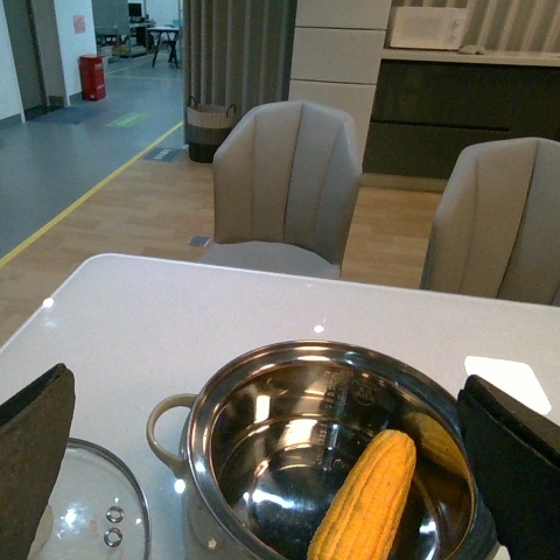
Robot, how far forward along the approach axis is the corn from your fingertips, in centimeters? No need to be exact.
14
wrist camera: gripper needs up or down to point at the corn?
down
Is it an upward or downward move in the gripper's image to point at the open pot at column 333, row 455?
down
State whether the open pot appears left or right of the gripper.
right
Is the tool tip left of the corn?
Yes
Is the open pot beyond where the jaws end up after a 10cm advance along their pointing direction?
Yes
